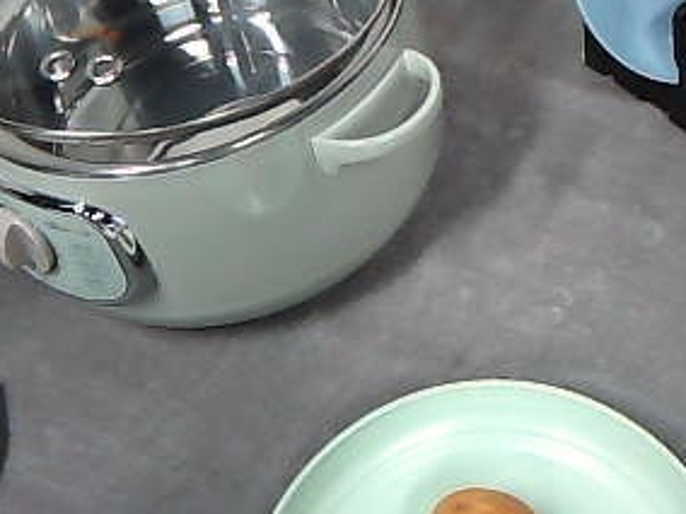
Q: So how far away from us is the dark grey table at pixel (619, 266) in this picture (cm)? Roughly is fine.
A: 57 centimeters
Q: Estimate the true distance between the surface at (163, 428) and the dark grey table at pixel (619, 266). Answer in cm. Roughly is fine.
A: 25 centimeters
Q: Camera-to-steamer at pixel (199, 184) range (cm)? Roughly is fine.
A: 49 centimeters
Q: Checking: how far is the surface at (20, 360) from my camera right now (cm)? Roughly is fine.
A: 61 centimeters
Q: How much distance separates the camera from the surface at (609, 133) (cm)? Roughly is fine.
A: 62 centimeters
Q: Is the surface at (474, 63) nearer than 90 centimeters to the camera or not?
A: Yep
Q: How far back from the lens is the surface at (163, 428) (cm)? Roughly is fine.
A: 56 centimeters
